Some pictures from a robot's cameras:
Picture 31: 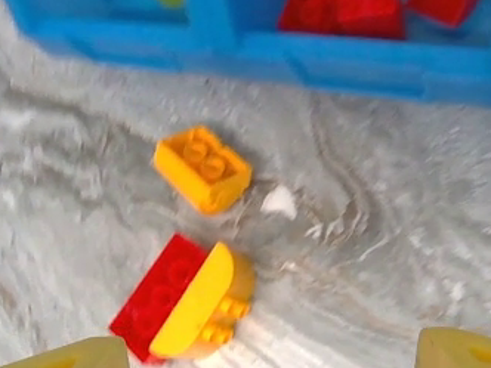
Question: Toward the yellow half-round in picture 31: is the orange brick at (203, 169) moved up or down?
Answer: down

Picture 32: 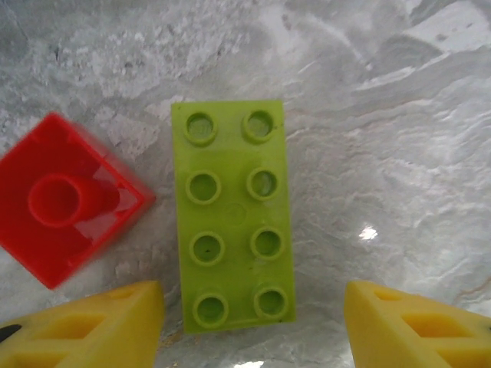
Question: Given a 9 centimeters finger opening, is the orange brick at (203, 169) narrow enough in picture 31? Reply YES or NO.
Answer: YES

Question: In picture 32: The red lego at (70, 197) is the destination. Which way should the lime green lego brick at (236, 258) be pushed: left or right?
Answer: left

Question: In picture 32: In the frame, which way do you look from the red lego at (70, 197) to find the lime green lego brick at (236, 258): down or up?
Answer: down

